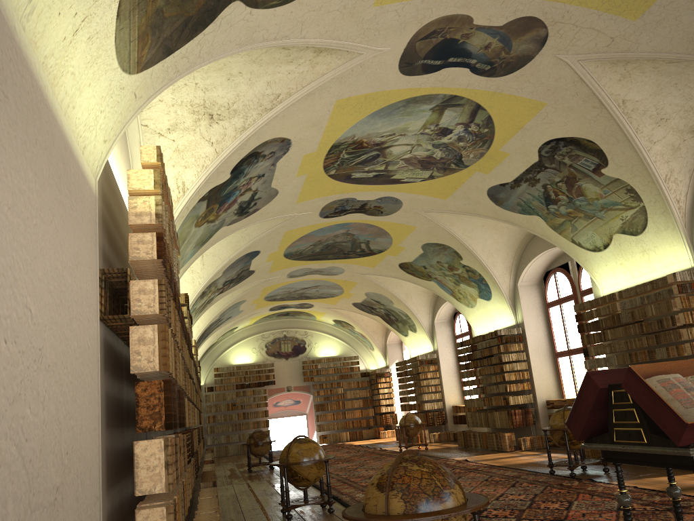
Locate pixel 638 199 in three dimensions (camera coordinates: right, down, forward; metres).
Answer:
(6.36, -1.59, 13.11)

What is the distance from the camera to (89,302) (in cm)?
504

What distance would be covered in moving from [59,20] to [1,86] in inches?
45.9

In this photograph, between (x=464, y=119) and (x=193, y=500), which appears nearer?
(x=464, y=119)

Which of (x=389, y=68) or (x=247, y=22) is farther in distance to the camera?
(x=389, y=68)

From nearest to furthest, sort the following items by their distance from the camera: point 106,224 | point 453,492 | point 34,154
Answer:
1. point 34,154
2. point 453,492
3. point 106,224

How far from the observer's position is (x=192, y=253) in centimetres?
1337

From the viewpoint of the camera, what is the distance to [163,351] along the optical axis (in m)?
5.92

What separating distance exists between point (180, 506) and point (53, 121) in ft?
15.0

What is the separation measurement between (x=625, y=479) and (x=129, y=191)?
10.3 meters

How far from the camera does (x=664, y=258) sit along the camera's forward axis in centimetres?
1345

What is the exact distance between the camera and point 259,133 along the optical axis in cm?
1036

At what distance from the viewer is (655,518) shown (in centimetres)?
790

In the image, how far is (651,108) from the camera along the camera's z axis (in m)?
11.4

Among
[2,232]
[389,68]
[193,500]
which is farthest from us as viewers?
[193,500]

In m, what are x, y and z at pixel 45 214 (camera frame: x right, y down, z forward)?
(-1.89, -0.36, 3.75)

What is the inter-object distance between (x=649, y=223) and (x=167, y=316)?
1123 centimetres

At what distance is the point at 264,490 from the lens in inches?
621

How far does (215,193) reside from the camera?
37.2 feet

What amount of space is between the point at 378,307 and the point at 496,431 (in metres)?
9.43

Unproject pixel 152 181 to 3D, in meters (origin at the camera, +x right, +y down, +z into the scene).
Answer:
(-2.04, -0.95, 6.30)

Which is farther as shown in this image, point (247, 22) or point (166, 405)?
point (247, 22)

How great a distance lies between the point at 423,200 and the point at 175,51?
11.5 m
